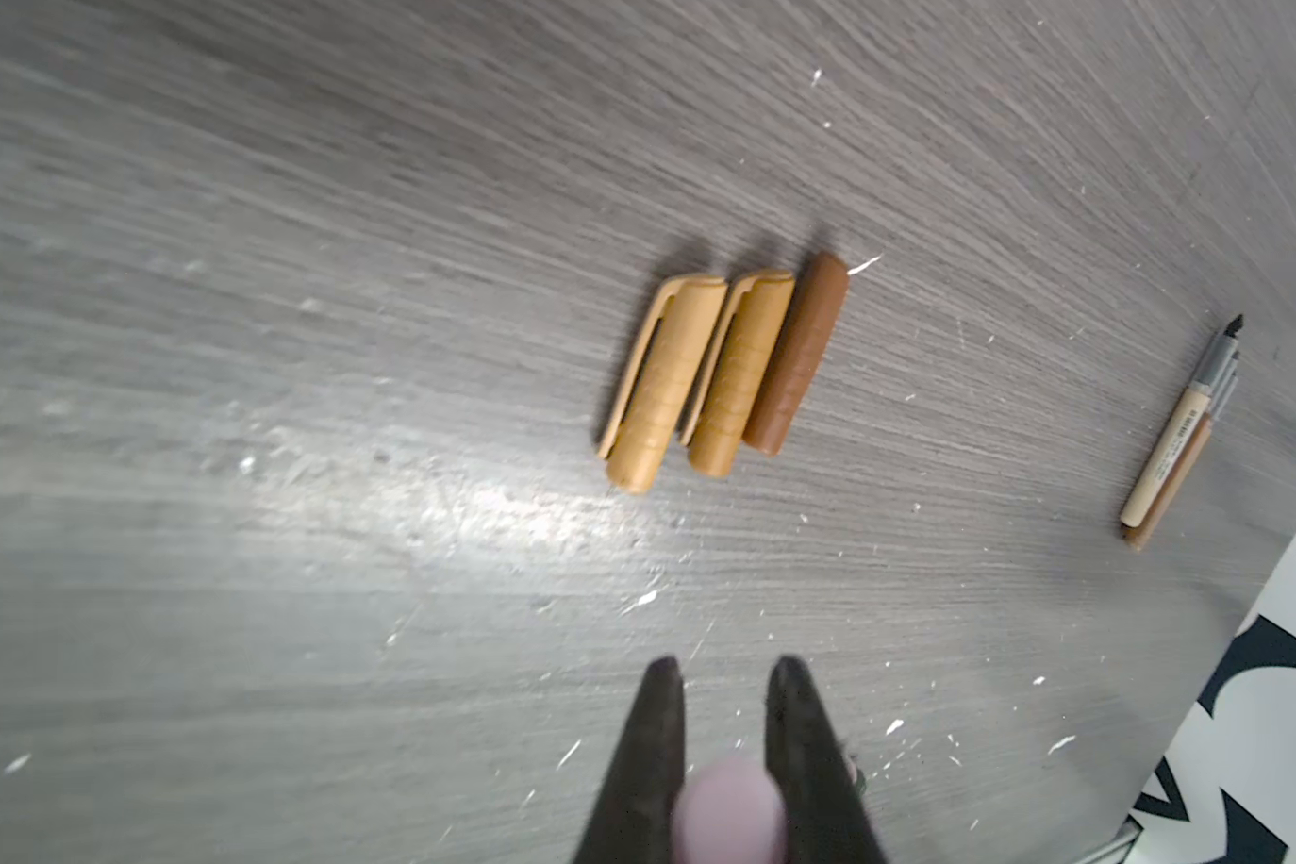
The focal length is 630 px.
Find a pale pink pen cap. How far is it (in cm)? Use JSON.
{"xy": [723, 818], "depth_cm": 6.6}
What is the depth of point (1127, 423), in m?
0.332
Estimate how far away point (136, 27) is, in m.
0.101
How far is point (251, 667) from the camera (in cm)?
14.6
